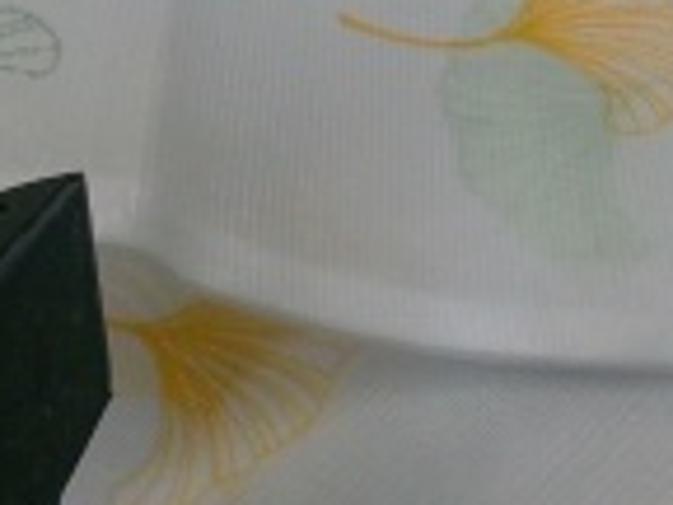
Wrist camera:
### Which of the surface at (16, 493) and the surface at (156, 250) is at the front, depth-wise?
The surface at (16, 493).

### Need to know how much deeper the surface at (399, 455) is than the surface at (7, 469). Use inches.
2.2 inches.

### Please report the distance between the lens and the surface at (605, 91). Use inches.
6.6 inches.

### How far do you reckon the surface at (399, 455) is from the surface at (315, 310) in inches?
1.0 inches.

### How far does the surface at (310, 390) lie from the point of view of this shot in inches?
5.7 inches.

